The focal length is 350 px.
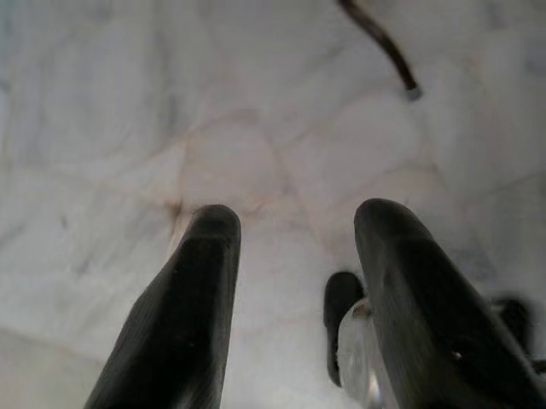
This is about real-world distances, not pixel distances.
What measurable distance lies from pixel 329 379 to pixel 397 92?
0.549 metres

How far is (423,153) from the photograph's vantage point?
25.47 inches

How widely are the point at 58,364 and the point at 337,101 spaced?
0.729 meters

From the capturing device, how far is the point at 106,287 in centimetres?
65.6

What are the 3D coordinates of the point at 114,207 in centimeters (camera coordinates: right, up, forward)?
(-31.8, -0.5, 67.3)

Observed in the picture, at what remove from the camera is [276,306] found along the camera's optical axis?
2.065ft

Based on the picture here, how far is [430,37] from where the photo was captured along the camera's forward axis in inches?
29.08

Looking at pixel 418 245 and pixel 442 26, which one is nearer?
pixel 418 245

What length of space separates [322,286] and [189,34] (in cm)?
60.7

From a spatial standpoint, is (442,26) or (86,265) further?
(442,26)

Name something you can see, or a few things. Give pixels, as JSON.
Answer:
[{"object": "dark cable", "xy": [392, 53]}]

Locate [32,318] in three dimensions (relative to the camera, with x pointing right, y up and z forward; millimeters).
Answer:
(-472, -218, 661)

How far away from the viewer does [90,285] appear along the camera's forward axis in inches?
25.96

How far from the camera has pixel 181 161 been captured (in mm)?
671

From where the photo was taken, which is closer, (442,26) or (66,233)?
(66,233)

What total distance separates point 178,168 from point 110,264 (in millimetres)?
226

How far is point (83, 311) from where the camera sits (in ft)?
2.150

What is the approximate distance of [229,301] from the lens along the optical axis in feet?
0.263
